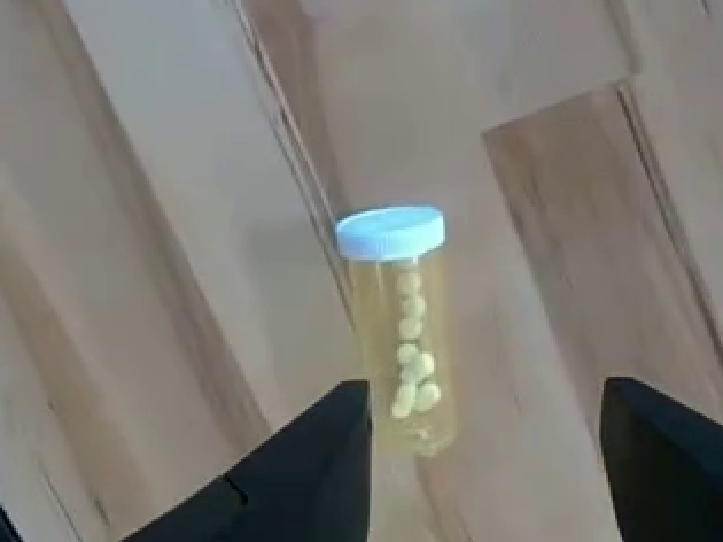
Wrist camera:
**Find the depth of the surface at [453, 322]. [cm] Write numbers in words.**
Twenty-one centimetres.

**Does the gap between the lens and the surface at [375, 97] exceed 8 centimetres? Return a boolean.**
True

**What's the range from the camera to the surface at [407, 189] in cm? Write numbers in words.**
Twenty centimetres.

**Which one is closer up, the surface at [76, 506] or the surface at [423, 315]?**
The surface at [423, 315].

